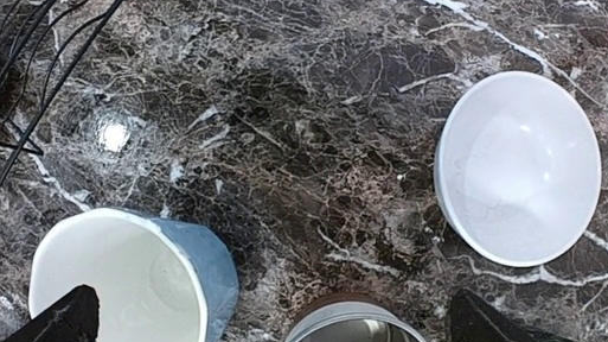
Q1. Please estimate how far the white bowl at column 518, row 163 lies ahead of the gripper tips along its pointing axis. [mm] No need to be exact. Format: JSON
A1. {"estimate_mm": 135}

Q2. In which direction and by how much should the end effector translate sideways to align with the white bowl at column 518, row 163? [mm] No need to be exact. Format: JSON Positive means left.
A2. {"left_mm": -162}

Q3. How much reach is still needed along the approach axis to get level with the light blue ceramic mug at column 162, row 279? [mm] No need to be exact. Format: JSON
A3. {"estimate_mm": 105}

